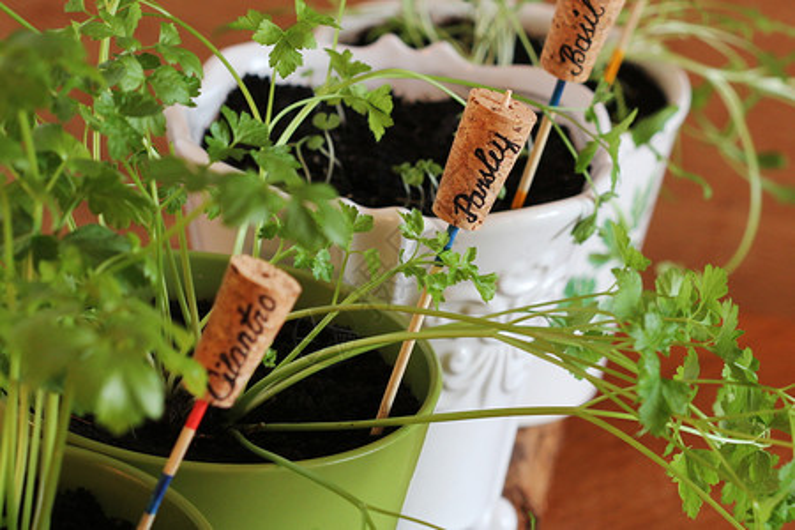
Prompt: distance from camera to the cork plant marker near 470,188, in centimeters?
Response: Measured from the camera, the cork plant marker near 470,188 is 54.2 cm away.

